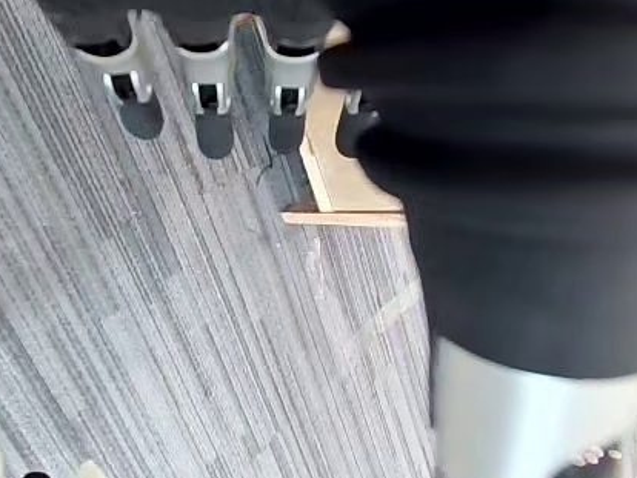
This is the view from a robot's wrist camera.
<question>Give the depth of the point at x=354, y=188 relative to the camera. Give it in m. Reply in plain English.</question>
<answer>Around 0.666 metres.</answer>
<question>hey which is further back, the point at x=239, y=159 or the point at x=2, y=235
Reply in plain English.</question>
<answer>The point at x=239, y=159 is further away.</answer>
<question>Please determine how far apart the point at x=270, y=183 and the point at x=239, y=159 are. Give it in m. Reply in plain English.</question>
<answer>0.075 metres</answer>
<question>Camera-to-point at x=270, y=183 range, in m? Reply in plain English.</question>
<answer>About 0.793 metres from the camera.</answer>
<question>Along the viewing direction, how far away is the point at x=179, y=421, in m? Reply in plain English.</question>
<answer>It's roughly 0.708 metres from the lens.</answer>
<question>farther from camera: the point at x=228, y=258 or the point at x=68, y=0? Reply in plain English.</question>
<answer>The point at x=228, y=258 is the more distant one.</answer>
